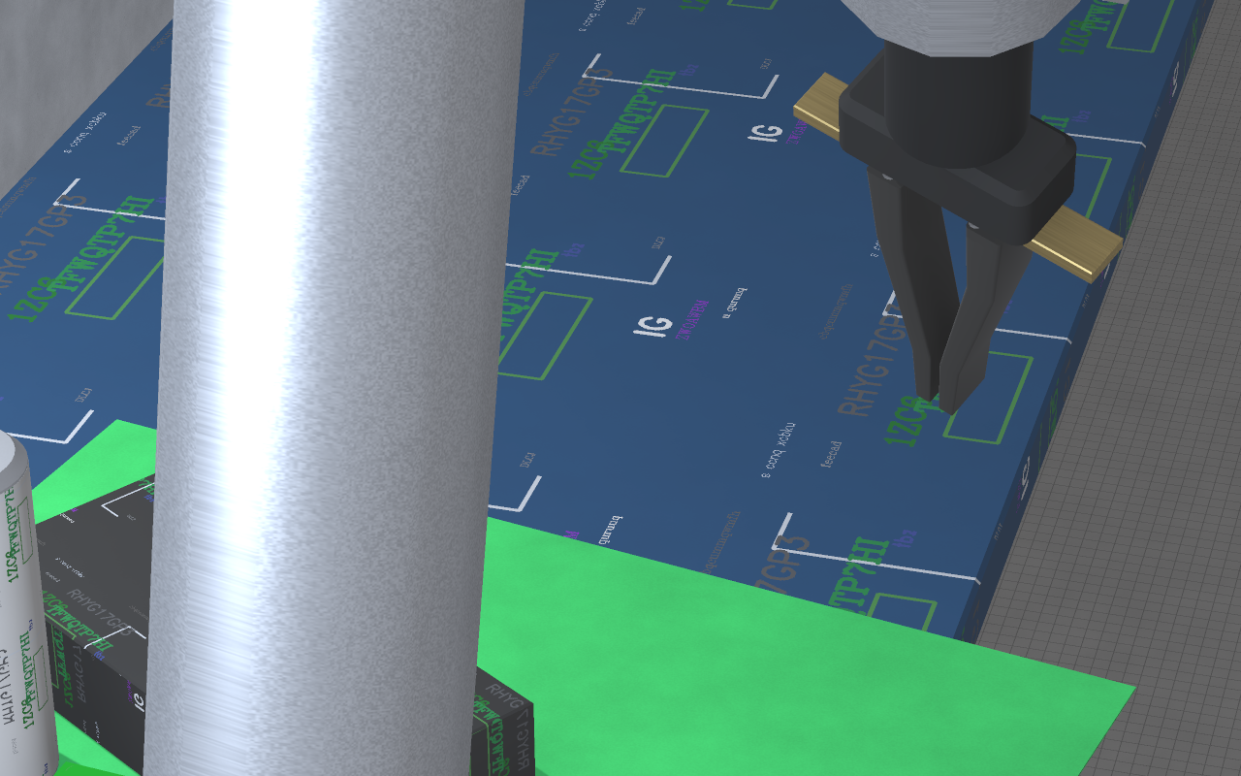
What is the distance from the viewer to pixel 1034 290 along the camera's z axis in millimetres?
1633

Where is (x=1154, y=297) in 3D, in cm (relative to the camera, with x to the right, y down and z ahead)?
(51.0, -8.7, 353.7)

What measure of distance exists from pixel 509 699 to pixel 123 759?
14.7cm

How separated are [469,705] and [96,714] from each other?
481mm

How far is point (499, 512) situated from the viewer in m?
1.48

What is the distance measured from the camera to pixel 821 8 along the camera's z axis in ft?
6.21

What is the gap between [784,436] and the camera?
1526mm

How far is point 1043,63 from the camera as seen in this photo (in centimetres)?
183.5

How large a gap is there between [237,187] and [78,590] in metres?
0.57

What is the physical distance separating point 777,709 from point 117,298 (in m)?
0.42

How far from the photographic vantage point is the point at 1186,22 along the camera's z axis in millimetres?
1875

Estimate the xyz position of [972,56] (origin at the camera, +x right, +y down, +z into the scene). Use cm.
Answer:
(10.4, -9.8, 109.3)

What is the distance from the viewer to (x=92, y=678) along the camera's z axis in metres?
1.32

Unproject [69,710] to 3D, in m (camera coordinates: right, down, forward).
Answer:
(-0.201, 0.117, 1.349)

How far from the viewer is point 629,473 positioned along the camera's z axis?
150.2cm

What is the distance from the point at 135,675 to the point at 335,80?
21.62 inches

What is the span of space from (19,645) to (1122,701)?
0.40 meters

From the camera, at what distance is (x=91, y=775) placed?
4.109 feet
